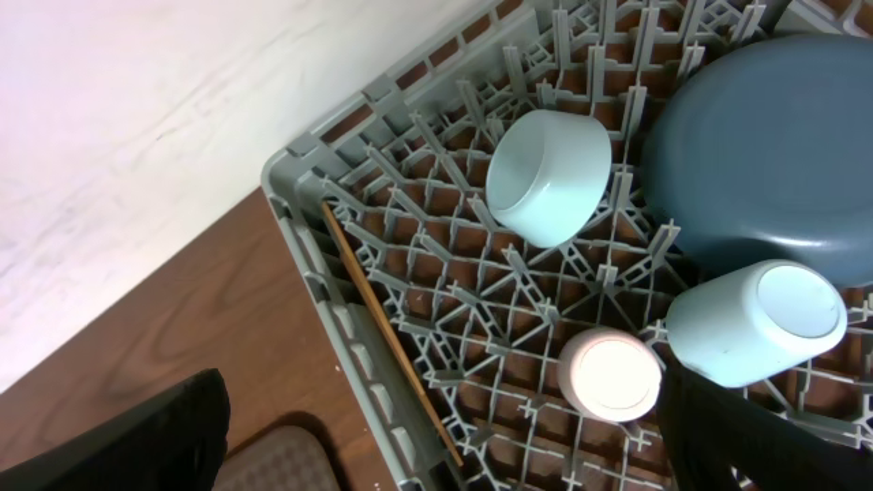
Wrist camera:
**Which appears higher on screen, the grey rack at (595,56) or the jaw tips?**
the grey rack at (595,56)

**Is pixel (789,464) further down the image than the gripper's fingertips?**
yes

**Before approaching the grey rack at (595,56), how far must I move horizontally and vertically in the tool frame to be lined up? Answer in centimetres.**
right 13.9 cm, up 6.0 cm

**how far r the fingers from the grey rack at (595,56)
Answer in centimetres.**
~37.5 cm

